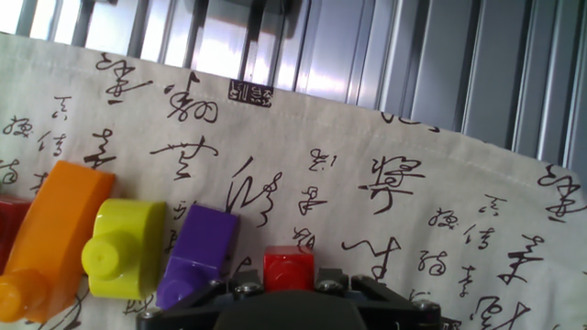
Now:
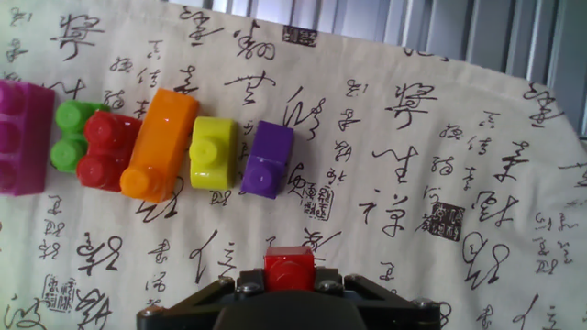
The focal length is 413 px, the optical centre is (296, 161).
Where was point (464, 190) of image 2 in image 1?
[460, 296]
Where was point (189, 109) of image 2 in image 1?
[96, 188]
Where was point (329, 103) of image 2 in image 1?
[287, 178]
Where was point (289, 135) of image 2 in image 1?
[230, 223]
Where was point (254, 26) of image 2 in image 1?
[192, 79]
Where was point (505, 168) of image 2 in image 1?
[513, 266]
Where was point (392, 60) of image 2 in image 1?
[367, 126]
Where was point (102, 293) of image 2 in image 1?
out of view
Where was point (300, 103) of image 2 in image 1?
[249, 178]
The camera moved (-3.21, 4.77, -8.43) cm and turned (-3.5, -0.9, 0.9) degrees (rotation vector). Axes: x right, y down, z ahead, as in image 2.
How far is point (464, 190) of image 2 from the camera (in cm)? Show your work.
Same point in image 1: (460, 296)
Lens distortion: small
Corrected for the turn = (460, 296) rotated by (3.5, 0.9, -0.9) degrees = (466, 267)
Parallax in y = 267 - 190 = 77 px
Pixels from centre = 267 - 161 = 106 px
Depth = (focal length * move down - pixels from centre * move ahead) / parallax = (413 * 4.77 - 106 * (-8.43)) / 77 = (1970.01 - (-893.58)) / 77 = 2863.59 / 77 = 37.2 cm
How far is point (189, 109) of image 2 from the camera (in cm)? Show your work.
Same point in image 1: (96, 188)
Lens distortion: small
Corrected for the turn = (96, 188) rotated by (3.5, 0.9, -0.9) degrees = (105, 166)
Parallax in x = 105 - 189 = -84 px
Pixels from centre = 105 - 296 = -191 px
Depth = (focal length * move right - pixels from centre * move ahead) / parallax = (413 * (-3.21) - (-191) * (-8.43)) / (-84) = (-1325.73 - 1610.13) / (-84) = -2935.86 / (-84) = 35.0 cm
